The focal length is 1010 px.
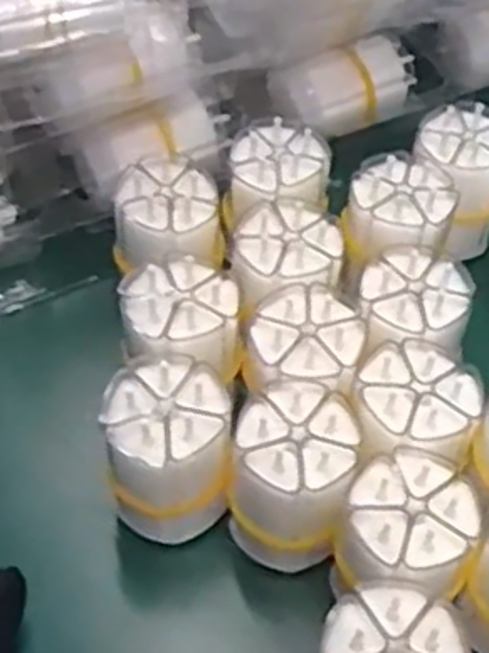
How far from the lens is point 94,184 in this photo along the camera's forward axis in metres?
0.410

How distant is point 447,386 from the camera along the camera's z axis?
0.322m

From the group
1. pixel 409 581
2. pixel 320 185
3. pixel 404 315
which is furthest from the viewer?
pixel 320 185

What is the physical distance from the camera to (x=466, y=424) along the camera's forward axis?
1.037 ft

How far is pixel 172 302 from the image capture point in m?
0.341

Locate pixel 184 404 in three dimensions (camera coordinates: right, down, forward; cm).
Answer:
(-1.9, 2.4, 31.9)

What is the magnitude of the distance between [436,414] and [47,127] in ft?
0.607

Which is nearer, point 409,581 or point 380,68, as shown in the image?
point 409,581

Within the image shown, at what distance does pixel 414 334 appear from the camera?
336 millimetres

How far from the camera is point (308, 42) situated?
40.9cm

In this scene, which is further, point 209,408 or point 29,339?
point 29,339

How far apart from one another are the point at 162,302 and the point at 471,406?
10.7cm

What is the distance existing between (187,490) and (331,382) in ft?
0.185

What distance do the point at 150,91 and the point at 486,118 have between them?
134mm

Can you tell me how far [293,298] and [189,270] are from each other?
0.037 meters

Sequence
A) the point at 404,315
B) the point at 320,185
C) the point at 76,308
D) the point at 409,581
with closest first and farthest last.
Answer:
the point at 409,581 → the point at 404,315 → the point at 320,185 → the point at 76,308

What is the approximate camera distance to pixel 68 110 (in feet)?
1.290

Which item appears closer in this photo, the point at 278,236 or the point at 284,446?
the point at 284,446

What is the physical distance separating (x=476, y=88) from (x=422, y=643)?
28.4cm

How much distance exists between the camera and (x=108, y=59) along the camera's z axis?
0.384 m

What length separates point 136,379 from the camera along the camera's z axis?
1.060ft

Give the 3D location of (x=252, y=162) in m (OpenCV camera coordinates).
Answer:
(0.003, -0.063, 0.382)

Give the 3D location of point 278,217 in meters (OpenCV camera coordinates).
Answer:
(0.012, -0.039, 0.363)
